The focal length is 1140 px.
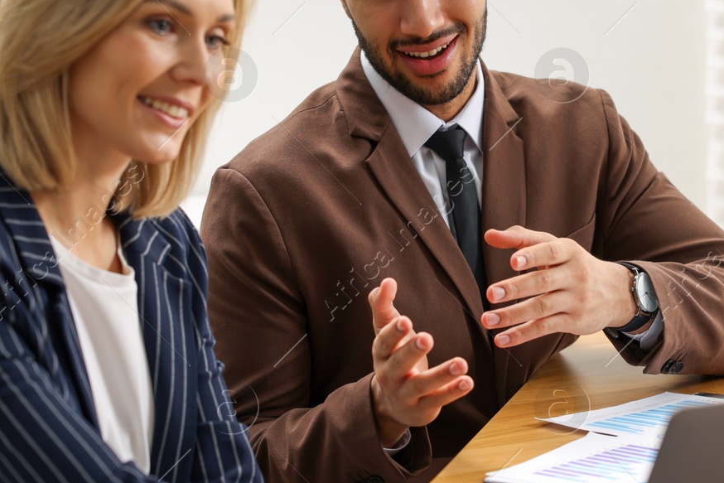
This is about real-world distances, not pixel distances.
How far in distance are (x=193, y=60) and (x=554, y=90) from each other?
894 millimetres

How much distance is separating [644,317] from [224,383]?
55 cm

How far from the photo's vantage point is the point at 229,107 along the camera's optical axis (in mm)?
3006

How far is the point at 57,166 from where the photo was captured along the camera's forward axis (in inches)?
42.6

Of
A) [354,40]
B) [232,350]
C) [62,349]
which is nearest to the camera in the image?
[62,349]

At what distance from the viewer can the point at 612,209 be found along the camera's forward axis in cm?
181

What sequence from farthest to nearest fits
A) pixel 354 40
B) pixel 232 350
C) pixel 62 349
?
pixel 354 40 → pixel 232 350 → pixel 62 349

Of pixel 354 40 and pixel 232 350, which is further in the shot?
pixel 354 40

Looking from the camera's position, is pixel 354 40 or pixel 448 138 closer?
pixel 448 138

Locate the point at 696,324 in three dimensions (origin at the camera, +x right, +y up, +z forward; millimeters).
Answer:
(445, -110, 1499)

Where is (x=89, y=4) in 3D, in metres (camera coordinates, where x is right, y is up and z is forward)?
(-0.25, 0.22, 1.05)

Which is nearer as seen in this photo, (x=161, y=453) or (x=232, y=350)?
(x=161, y=453)

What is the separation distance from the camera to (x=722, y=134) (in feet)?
9.07

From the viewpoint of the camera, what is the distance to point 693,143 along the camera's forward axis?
2787 mm

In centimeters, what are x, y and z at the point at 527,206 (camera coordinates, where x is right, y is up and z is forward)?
(25, 5, 171)

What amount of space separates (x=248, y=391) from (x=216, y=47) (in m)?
0.51

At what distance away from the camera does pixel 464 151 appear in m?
1.70

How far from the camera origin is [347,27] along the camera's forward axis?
2924 mm

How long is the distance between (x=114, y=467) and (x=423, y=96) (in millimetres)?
909

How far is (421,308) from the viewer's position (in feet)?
5.15

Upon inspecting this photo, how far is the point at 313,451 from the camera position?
134 cm

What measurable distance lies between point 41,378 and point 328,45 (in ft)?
6.83

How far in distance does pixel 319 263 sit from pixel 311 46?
1475 millimetres
